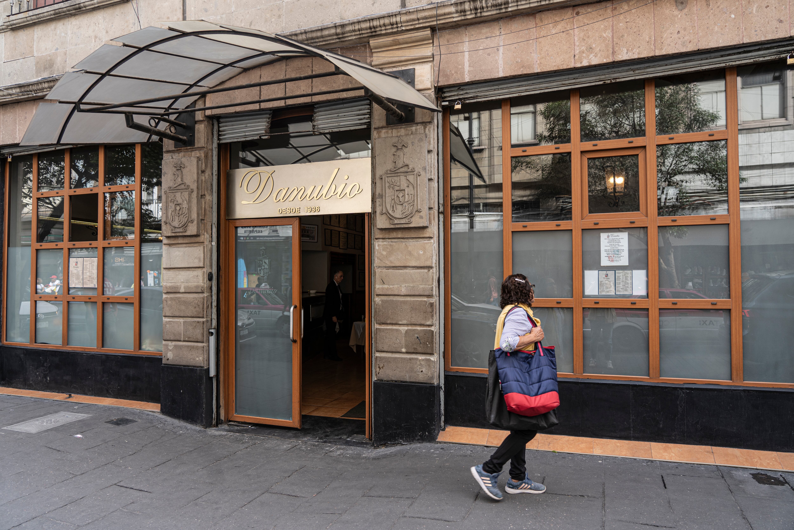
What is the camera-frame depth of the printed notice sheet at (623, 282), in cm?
526.6
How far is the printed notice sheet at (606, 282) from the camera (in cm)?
531.6
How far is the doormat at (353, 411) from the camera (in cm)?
696.1
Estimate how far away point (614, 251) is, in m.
5.281
